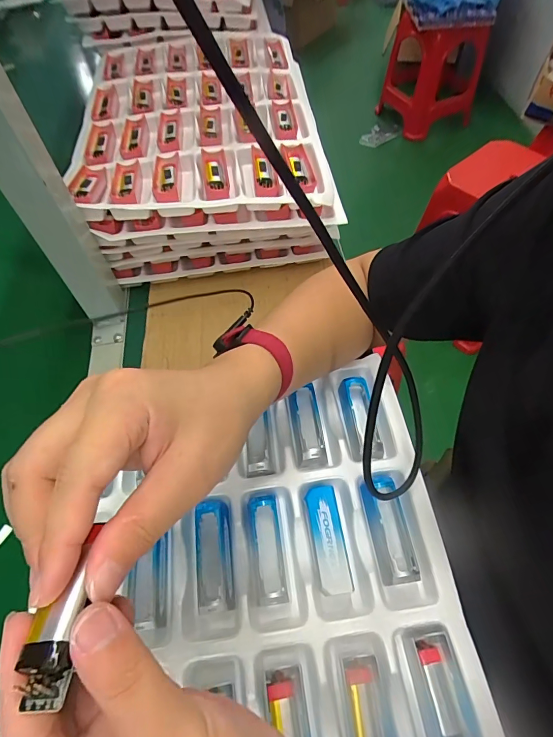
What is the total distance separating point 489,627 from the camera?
0.31 meters

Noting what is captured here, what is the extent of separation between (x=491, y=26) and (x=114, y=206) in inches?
98.54

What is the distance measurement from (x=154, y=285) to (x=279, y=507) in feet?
1.10

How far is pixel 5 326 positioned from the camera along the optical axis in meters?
1.11

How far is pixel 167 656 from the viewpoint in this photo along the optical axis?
0.28 meters

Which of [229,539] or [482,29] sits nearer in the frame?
[229,539]

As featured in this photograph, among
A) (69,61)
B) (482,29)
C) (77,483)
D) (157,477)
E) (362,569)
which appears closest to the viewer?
(77,483)

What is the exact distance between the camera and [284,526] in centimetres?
33.1

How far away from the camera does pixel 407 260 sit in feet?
1.11

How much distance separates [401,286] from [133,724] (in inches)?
12.25

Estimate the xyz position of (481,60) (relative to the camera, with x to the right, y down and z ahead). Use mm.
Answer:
(1050, -1575, 2025)

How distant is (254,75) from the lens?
0.62 metres

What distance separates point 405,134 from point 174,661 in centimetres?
246.5

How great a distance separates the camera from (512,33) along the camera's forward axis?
2.08 metres

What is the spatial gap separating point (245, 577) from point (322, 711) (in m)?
0.10

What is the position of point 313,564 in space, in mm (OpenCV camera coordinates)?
(29, 152, 306)

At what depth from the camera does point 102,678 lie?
5.64 inches

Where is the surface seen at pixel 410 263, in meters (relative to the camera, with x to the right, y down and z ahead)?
(0.114, -0.090, 0.336)

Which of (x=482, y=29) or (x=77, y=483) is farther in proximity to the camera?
(x=482, y=29)

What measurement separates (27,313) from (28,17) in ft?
3.06

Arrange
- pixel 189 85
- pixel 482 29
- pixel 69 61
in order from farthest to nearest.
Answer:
pixel 482 29 > pixel 69 61 > pixel 189 85

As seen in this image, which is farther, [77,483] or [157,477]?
[157,477]

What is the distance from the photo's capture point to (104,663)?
0.14 m
